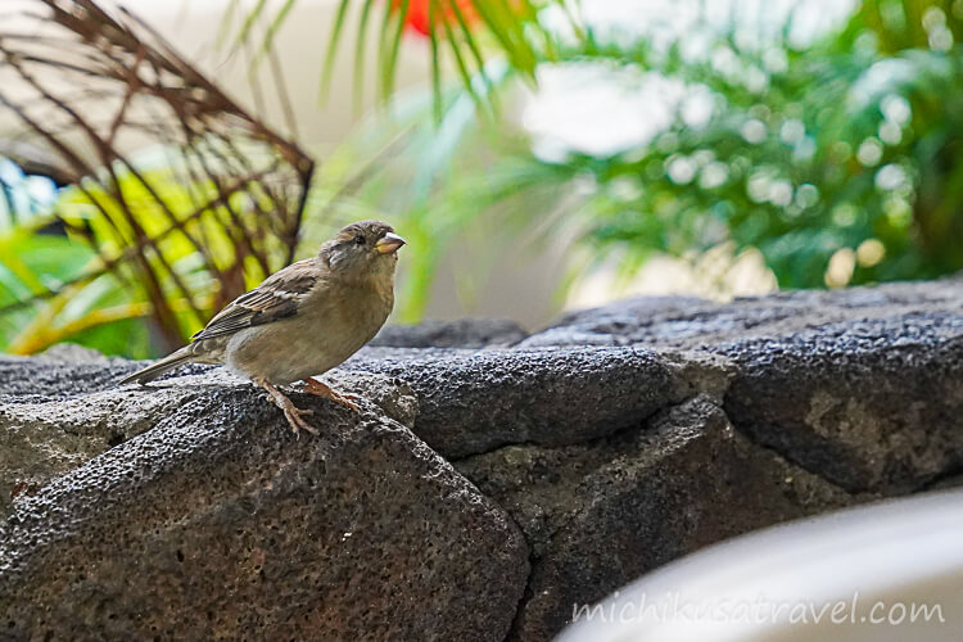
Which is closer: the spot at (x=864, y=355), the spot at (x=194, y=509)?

spot at (x=194, y=509)

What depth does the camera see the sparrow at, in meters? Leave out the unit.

0.687

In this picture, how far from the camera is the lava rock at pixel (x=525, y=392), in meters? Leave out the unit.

0.744

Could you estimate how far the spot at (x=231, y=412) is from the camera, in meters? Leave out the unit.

0.686

